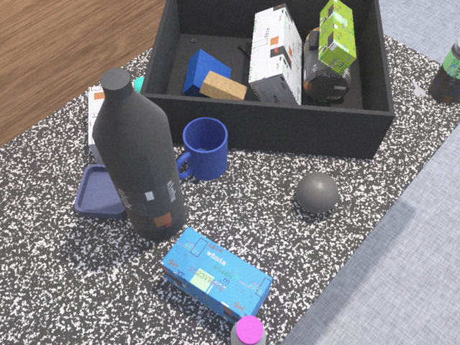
the ball at pixel column 317, row 192 est. width: 0.063m
viewer distance to the mug: 0.734m
the mug physical width: 0.068m
camera-nearest of the box at pixel column 222, row 88 and the bottle at pixel column 248, row 332: the bottle
